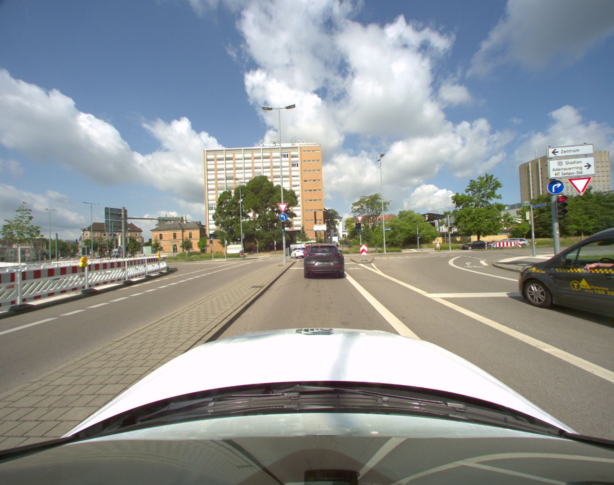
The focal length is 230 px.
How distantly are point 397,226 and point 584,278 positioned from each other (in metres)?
43.6

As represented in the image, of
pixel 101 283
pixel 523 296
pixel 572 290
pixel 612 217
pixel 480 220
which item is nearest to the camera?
pixel 572 290

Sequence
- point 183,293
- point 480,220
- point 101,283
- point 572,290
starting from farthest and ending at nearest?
point 480,220
point 101,283
point 183,293
point 572,290

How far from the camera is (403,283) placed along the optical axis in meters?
8.45

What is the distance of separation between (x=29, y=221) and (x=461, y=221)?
64076 mm

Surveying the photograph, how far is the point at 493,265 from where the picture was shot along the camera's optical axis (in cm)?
1351

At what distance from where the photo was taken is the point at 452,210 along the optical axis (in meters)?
51.7

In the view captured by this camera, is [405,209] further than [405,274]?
Yes

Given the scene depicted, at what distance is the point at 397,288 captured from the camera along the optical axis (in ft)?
24.8

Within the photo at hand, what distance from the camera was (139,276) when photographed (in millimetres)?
11970

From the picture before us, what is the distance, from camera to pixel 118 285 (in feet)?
33.1

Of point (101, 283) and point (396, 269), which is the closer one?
point (101, 283)

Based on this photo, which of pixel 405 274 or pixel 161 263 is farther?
pixel 161 263

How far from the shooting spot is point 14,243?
57.9 ft

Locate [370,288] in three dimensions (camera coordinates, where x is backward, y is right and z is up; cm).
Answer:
(-779, 202, -157)

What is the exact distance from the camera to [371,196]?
71194mm

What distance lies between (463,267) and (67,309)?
1698 centimetres

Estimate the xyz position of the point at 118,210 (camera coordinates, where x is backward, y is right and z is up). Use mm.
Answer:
(-23071, -19364, 3045)

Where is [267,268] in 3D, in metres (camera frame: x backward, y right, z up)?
(-13.78, -2.61, -1.60)

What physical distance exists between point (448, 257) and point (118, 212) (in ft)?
101

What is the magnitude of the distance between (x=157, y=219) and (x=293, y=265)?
19946mm

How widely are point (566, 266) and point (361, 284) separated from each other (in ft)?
16.8

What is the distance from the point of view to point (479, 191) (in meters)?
51.0
